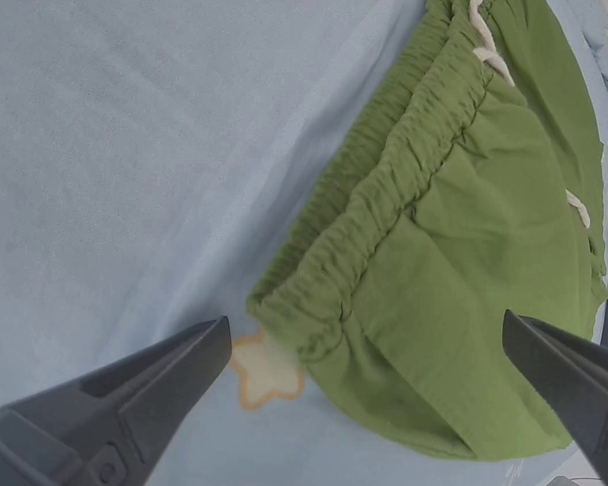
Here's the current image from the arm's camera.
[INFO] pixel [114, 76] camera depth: 0.081 m.
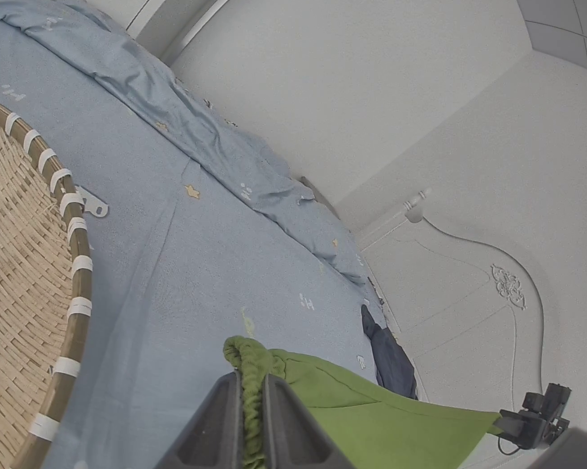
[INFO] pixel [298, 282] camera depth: 0.490 m.
